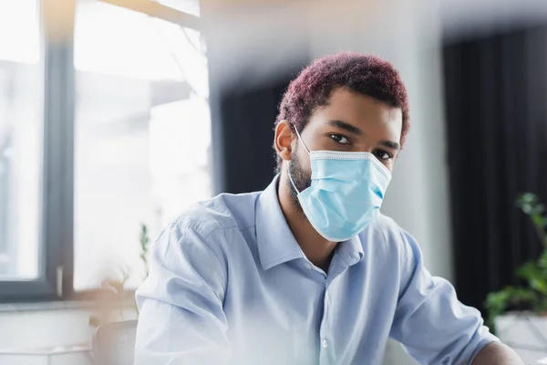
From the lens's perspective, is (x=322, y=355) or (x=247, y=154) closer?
(x=322, y=355)

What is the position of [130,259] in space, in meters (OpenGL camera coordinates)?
(-0.29, -0.16, -1.28)

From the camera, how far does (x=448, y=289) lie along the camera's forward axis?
1.16 metres

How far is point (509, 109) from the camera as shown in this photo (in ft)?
7.63

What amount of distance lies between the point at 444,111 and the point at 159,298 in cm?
179

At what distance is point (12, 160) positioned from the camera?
1519mm

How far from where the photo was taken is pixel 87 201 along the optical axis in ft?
4.91

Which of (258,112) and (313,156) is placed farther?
(258,112)

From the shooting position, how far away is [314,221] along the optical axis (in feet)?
3.41

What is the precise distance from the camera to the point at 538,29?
2.29 meters

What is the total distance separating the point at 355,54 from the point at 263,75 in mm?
180

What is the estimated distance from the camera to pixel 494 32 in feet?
7.72

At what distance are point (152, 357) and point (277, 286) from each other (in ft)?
0.91

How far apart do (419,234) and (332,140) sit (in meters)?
0.57

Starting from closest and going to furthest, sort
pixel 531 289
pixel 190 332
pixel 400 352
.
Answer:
pixel 190 332, pixel 400 352, pixel 531 289

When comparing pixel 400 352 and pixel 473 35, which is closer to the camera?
pixel 400 352

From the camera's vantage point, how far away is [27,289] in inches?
42.7

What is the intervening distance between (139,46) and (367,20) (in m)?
0.59

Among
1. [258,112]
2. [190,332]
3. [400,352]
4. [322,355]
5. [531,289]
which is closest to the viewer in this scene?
[190,332]

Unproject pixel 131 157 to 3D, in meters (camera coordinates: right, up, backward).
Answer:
(-0.31, 0.06, -1.37)

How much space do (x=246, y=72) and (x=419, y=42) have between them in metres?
0.44

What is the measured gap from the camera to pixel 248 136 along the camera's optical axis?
5.80 feet

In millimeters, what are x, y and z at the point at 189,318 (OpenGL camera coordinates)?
(-111, -178, -817)
